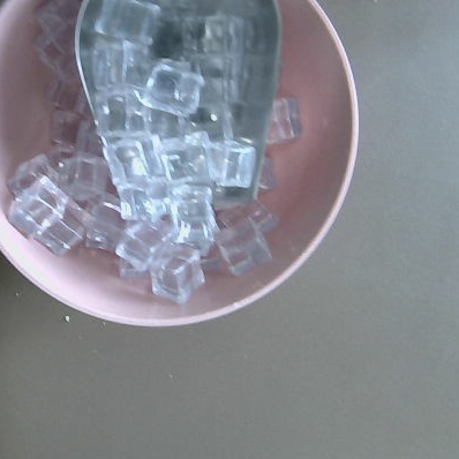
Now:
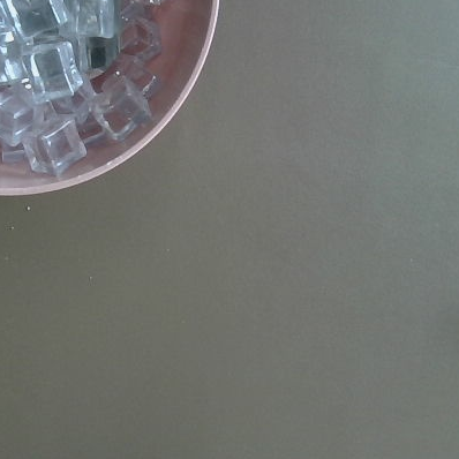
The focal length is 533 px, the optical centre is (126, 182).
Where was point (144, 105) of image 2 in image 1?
[265, 245]
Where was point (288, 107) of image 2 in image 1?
[371, 235]
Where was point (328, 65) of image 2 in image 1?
[411, 199]
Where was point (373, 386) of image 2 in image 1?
out of view
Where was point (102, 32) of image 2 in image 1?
[240, 182]
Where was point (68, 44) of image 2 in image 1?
[208, 190]
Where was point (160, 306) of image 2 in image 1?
[232, 409]
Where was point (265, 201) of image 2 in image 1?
[340, 319]
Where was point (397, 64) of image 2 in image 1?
out of view
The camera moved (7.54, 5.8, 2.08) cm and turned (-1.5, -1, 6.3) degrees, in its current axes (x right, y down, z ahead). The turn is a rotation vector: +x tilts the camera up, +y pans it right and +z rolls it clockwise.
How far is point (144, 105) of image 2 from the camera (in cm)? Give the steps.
Same point in image 1: (265, 245)
Lens distortion: small
Corrected for the turn = (265, 245) rotated by (1.5, 1, -6.3) degrees = (280, 215)
Shift in x = 280 − 144 = 136 px
Pixels from centre = 280 − 126 = 154 px
Depth = (focal length × move right − pixels from centre × move ahead) / shift = (533 × 7.54 − 154 × 2.08) / 136 = (4018.82 − 320.32) / 136 = 3698.5 / 136 = 27.2 cm
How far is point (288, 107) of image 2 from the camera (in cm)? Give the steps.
Same point in image 1: (371, 235)
Lens distortion: small
Corrected for the turn = (371, 235) rotated by (1.5, 1, -6.3) degrees = (386, 193)
Shift in x = 386 − 288 = 98 px
Pixels from centre = 386 − 126 = 260 px
Depth = (focal length × move right − pixels from centre × move ahead) / shift = (533 × 7.54 − 260 × 2.08) / 98 = (4018.82 − 540.8) / 98 = 3478.02 / 98 = 35.5 cm
